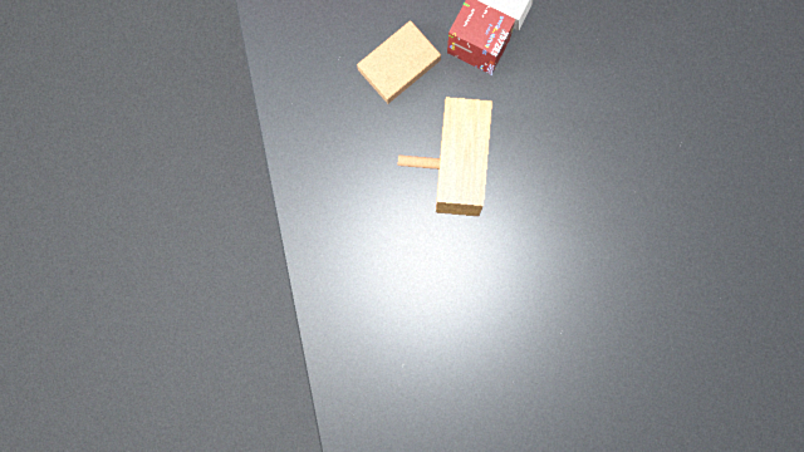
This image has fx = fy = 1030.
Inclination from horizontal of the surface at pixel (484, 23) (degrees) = 0
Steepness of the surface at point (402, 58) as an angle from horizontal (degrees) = 0
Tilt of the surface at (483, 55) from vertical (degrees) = 1
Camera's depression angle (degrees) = 82
